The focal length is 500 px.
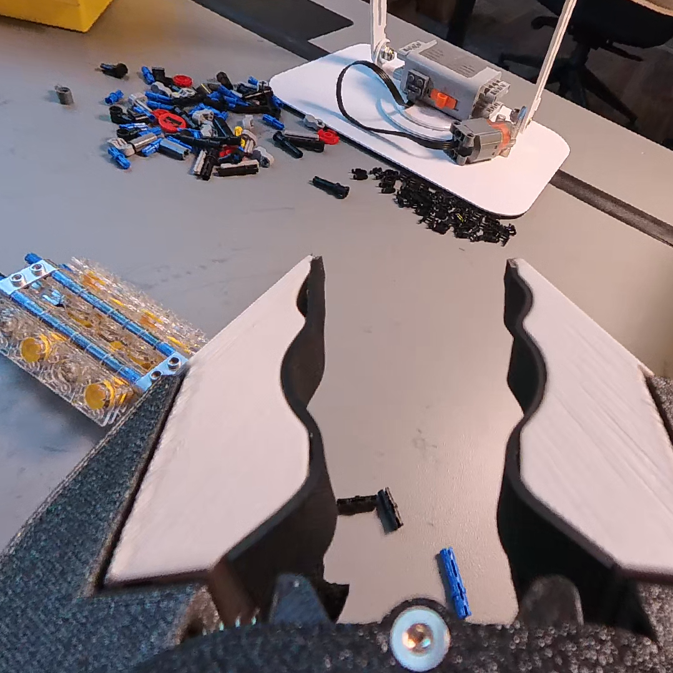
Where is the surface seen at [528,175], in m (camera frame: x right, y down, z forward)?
(0.153, -0.129, 0.370)

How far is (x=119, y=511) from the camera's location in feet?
0.25

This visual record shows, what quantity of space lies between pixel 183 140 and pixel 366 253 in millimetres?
139

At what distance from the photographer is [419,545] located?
19.7cm

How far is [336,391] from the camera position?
236 millimetres

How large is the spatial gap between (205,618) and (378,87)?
43.6 cm

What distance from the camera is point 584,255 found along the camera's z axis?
1.061ft

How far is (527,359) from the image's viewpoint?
0.319 feet

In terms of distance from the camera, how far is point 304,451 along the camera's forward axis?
3.16 inches

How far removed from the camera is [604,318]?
0.29m

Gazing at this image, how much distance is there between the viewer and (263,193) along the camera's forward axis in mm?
317

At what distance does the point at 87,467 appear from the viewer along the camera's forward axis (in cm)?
8.3

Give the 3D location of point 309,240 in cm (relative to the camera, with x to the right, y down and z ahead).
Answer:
(-1.2, -5.8, 29.8)

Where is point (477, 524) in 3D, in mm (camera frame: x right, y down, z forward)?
(60, 77, 204)
